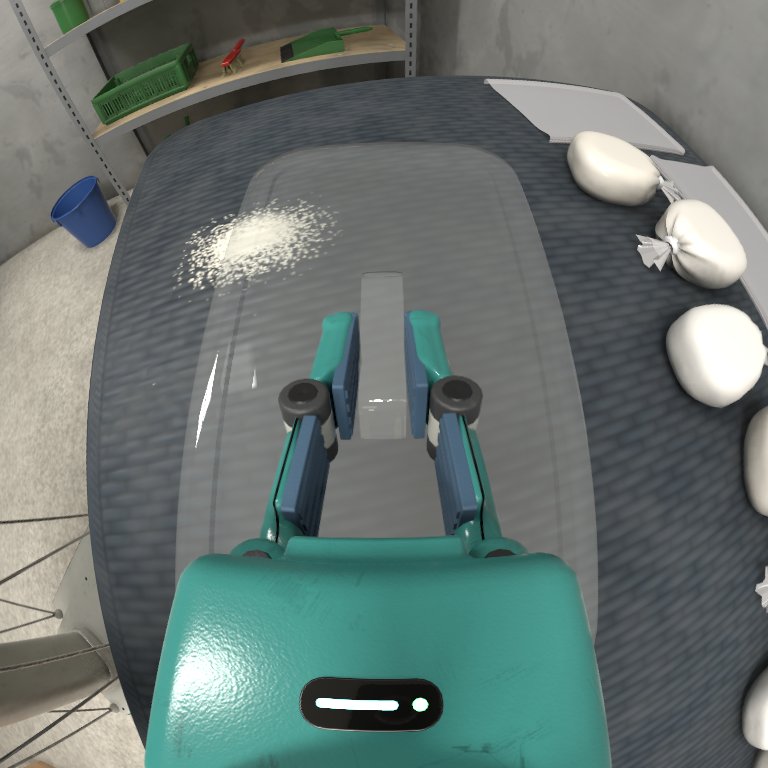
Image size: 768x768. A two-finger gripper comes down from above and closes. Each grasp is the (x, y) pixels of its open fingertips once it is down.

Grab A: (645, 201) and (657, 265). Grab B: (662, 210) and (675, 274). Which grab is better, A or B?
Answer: B

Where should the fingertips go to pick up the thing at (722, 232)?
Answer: [[659, 216], [716, 294]]

